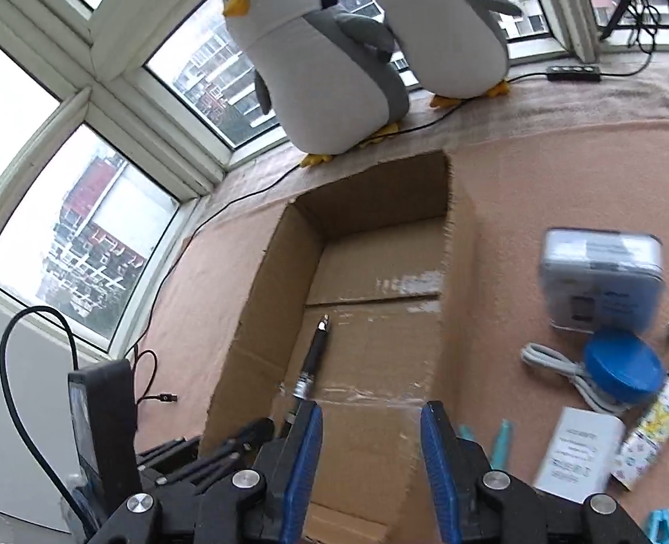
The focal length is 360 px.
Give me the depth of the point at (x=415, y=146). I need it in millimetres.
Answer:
It's 396 mm away.
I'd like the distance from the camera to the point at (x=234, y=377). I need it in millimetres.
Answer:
Looks like 270 mm.
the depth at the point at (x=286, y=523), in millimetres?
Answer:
Maybe 62 mm.
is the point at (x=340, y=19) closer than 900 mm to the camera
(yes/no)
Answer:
Yes
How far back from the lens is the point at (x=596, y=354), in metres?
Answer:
Roughly 0.143 m from the viewpoint.
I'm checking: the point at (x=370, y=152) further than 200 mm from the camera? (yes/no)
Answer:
Yes
